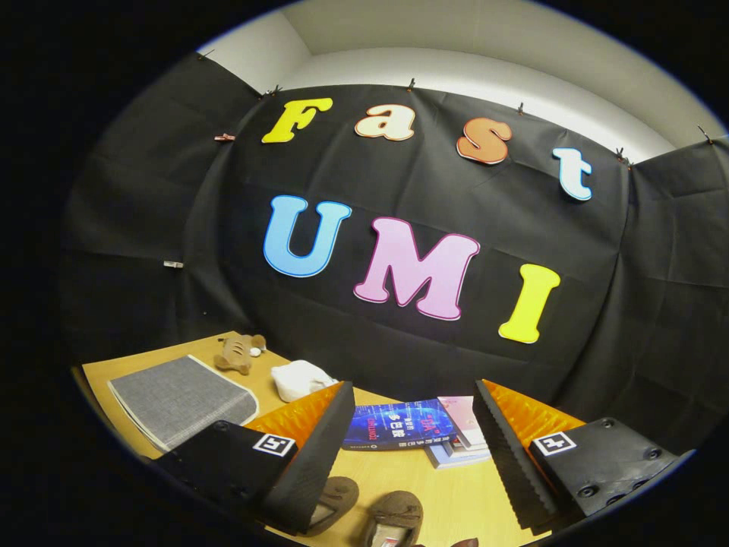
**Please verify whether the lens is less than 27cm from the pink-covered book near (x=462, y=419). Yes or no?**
no

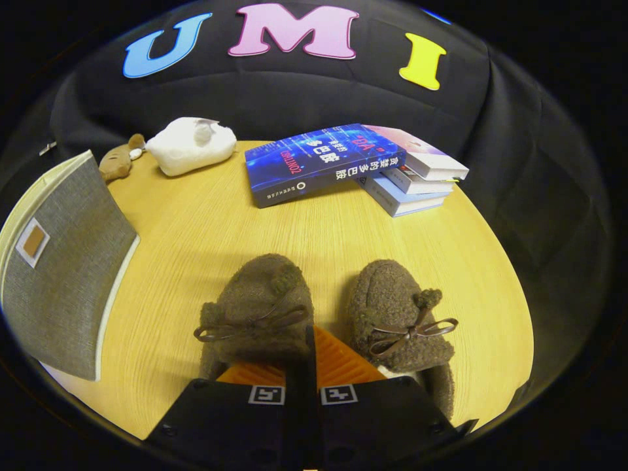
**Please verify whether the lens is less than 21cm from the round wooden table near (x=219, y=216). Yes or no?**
no

